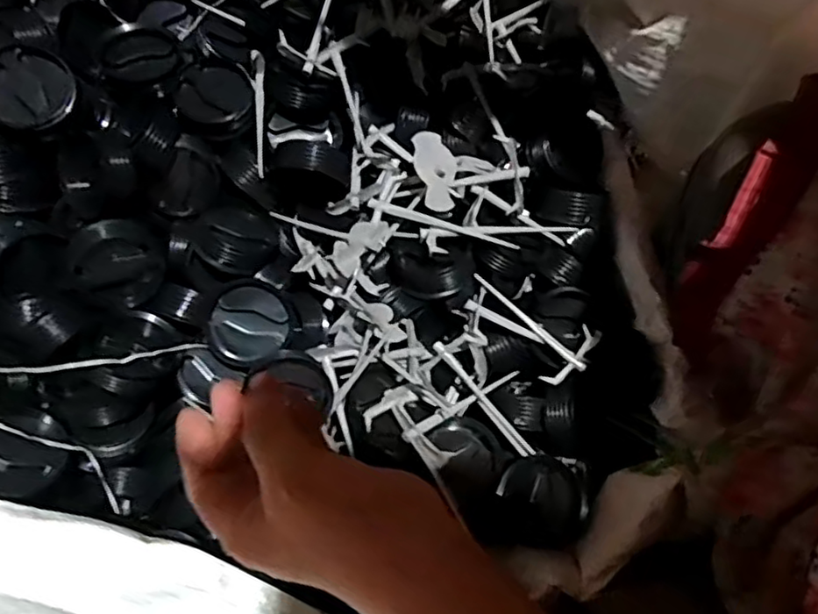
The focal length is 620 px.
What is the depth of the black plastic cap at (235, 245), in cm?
52.9
